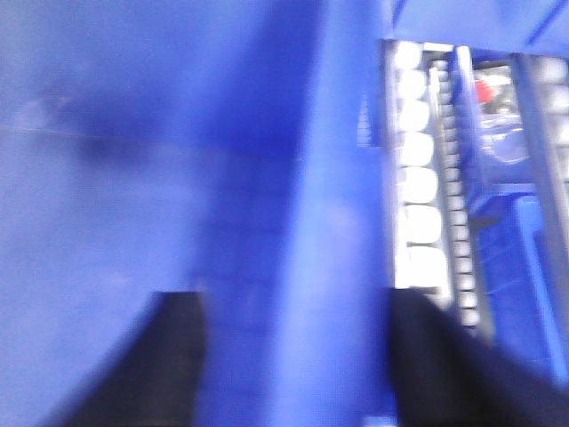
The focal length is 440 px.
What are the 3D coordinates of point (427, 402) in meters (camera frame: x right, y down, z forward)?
(0.027, 0.039, 0.085)

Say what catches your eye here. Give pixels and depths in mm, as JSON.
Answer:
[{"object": "bin", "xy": [133, 177], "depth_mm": 303}]

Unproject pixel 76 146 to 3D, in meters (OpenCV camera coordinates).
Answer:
(-0.145, -0.036, 0.307)

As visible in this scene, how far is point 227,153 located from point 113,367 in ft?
0.795

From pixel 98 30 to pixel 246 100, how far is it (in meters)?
0.088

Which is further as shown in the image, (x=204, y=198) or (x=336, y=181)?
(x=204, y=198)

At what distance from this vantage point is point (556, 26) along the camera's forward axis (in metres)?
0.412

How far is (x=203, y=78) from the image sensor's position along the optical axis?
0.827ft

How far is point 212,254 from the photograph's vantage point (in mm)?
283

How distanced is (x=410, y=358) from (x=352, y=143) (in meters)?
0.095

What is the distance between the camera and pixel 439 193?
378 millimetres

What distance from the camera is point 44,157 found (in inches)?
11.99

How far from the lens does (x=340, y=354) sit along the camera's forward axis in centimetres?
11.3

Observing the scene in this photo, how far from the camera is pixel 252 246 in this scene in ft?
0.959

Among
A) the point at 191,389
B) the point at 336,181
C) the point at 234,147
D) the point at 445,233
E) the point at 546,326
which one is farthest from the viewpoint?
the point at 546,326

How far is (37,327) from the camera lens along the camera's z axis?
0.260m

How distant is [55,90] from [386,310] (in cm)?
25.0

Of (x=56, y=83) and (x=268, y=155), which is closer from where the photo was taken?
(x=56, y=83)
